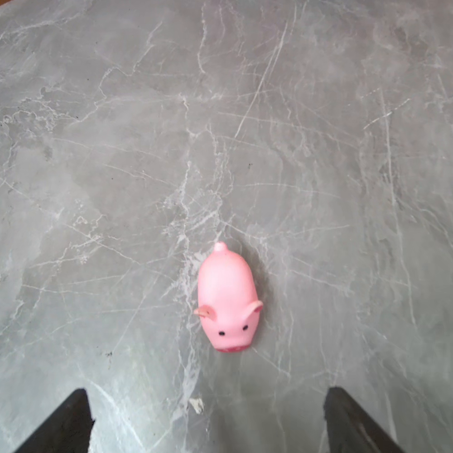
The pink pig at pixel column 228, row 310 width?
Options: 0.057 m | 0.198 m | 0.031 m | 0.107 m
0.031 m
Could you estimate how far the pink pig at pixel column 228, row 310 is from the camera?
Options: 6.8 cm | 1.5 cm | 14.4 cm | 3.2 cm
14.4 cm
